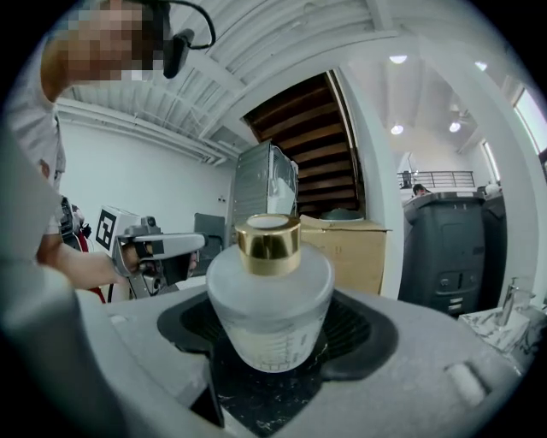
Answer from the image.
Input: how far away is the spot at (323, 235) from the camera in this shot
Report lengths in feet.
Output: ~1.6 feet
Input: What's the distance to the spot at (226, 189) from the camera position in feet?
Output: ~9.4 feet
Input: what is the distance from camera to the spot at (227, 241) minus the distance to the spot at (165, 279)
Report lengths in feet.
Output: ~8.1 feet
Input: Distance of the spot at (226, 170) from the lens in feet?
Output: ~9.4 feet
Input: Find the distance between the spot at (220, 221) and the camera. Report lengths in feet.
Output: ~8.5 feet
